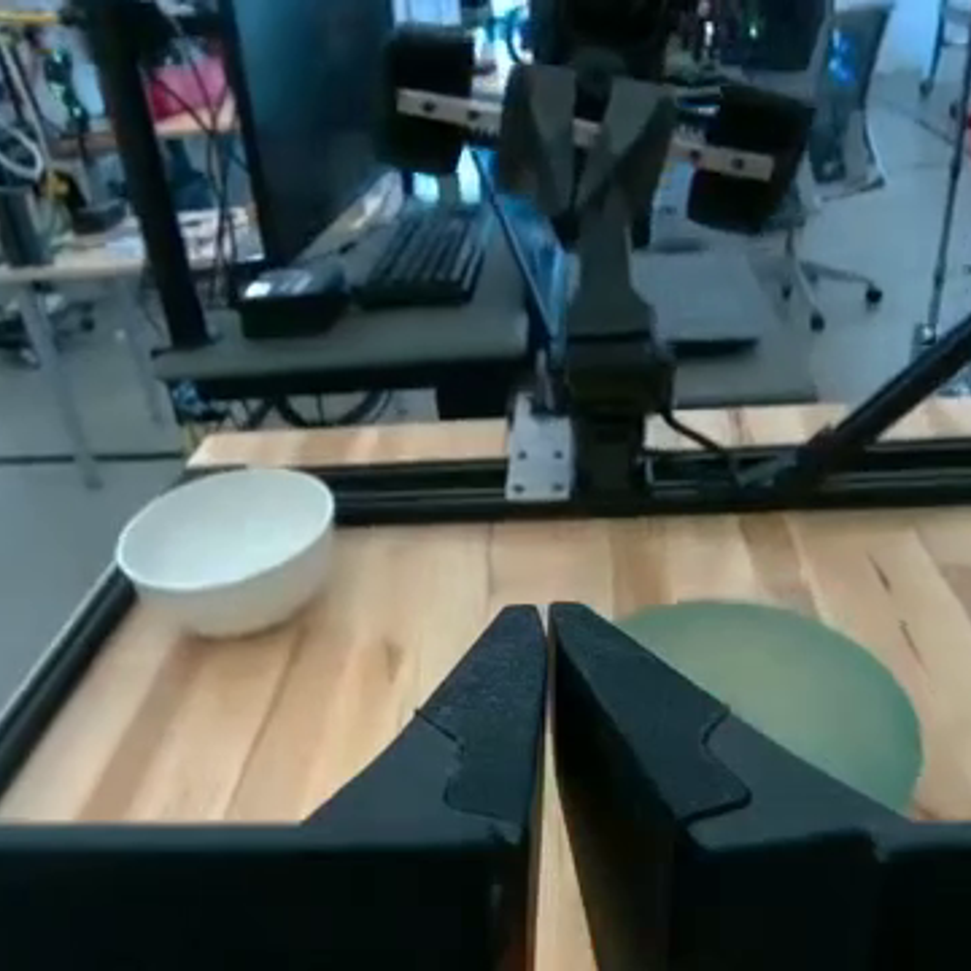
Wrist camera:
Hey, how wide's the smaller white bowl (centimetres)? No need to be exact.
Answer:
About 15 cm
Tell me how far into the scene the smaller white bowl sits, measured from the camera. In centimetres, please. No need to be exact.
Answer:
About 65 cm
